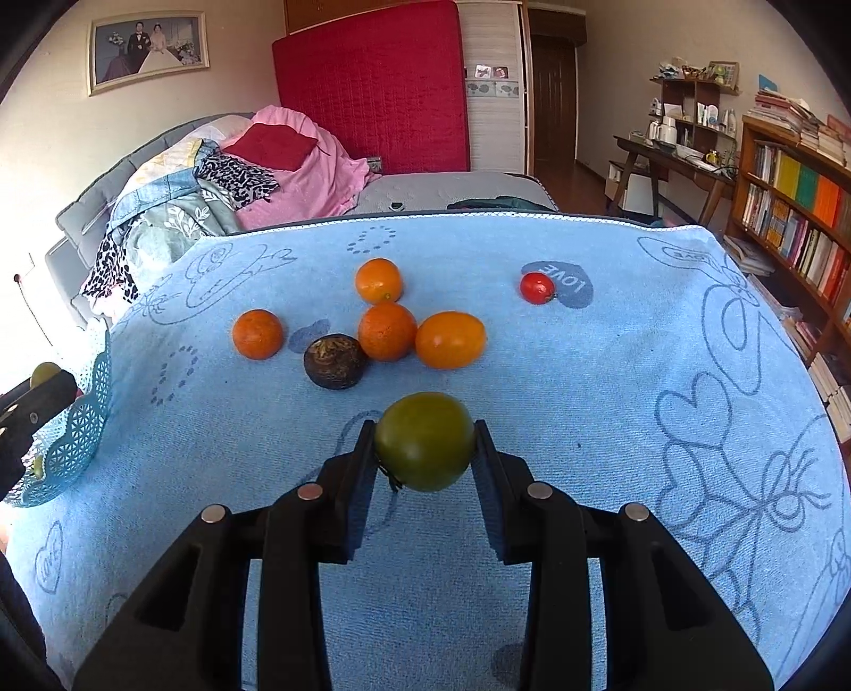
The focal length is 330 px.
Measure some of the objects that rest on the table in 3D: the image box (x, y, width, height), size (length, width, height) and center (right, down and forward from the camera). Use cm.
1. orange fruit: [415, 311, 72, 58], [4.0, 2.3, 3.1], [1.5, 0.1, 20.0] cm
2. orange fruit: [358, 301, 59, 60], [3.3, 2.5, 3.4], [-2.3, -0.4, 20.5] cm
3. dark brown round fruit: [304, 333, 65, 57], [3.9, 2.8, 2.2], [-5.5, 1.2, 20.0] cm

